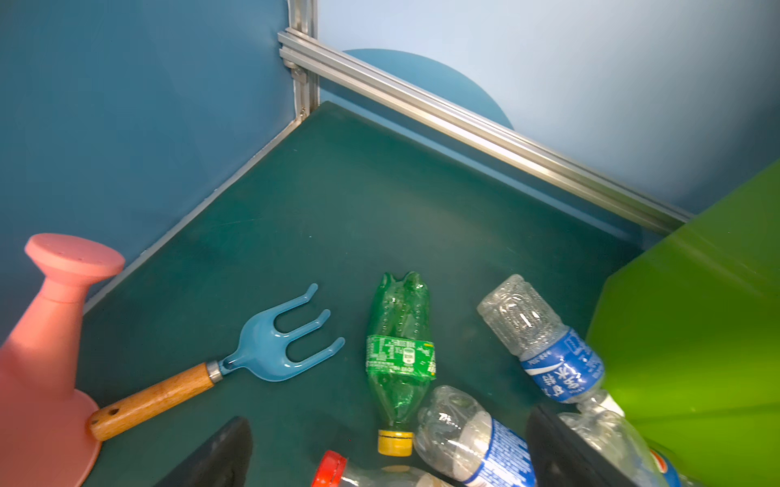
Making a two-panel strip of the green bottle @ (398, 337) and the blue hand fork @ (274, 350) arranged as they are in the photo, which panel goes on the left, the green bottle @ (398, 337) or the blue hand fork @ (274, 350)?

The blue hand fork

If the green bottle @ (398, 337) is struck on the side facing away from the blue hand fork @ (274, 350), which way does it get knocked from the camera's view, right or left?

Left

